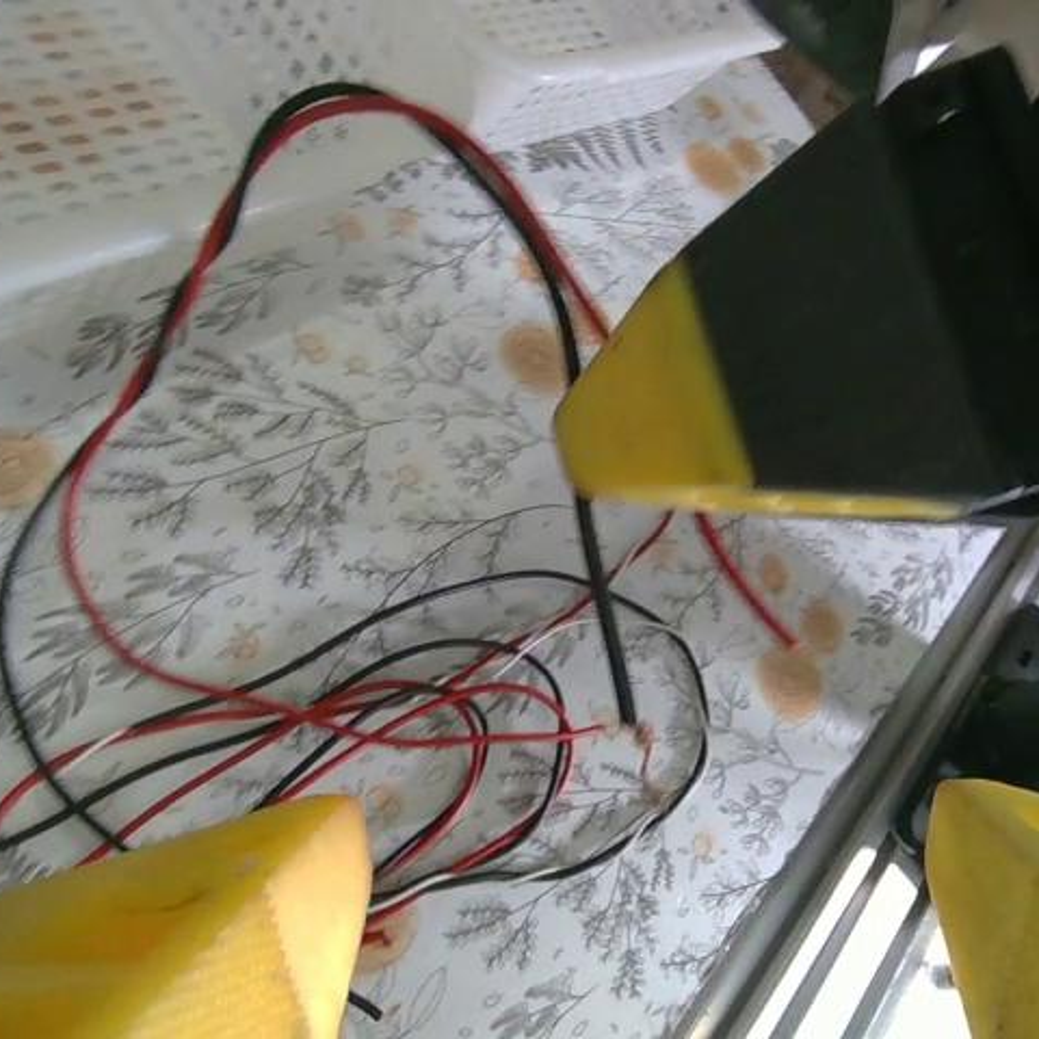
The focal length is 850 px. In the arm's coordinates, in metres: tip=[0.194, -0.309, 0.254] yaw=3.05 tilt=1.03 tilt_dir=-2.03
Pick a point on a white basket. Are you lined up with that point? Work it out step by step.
White basket: at (94, 120)
Spot straight below the gripper: (285, 910)
Error right in the picture ≈ -0.127 m
Error up in the picture ≈ 0.287 m
Picture right, in the arm's axes = (cos(yaw), sin(yaw)) = (cos(3.05), sin(3.05)) = (-0.996, 0.091)
Picture up, in the arm's axes = (-sin(yaw), cos(yaw)) = (-0.091, -0.996)
Move = error right × picture right + error up × picture up = -0.127 × (-0.996, 0.091) + 0.287 × (-0.091, -0.996) = (0.100, -0.297) m
New position = tip + move = (0.194, -0.309) + (0.100, -0.297) = (0.294, -0.606) m
Length of the move = √(0.100² + (-0.297)²) = 0.313 m
Lined up (within 0.02 m)? 0.313 ≥ 0.02, so no
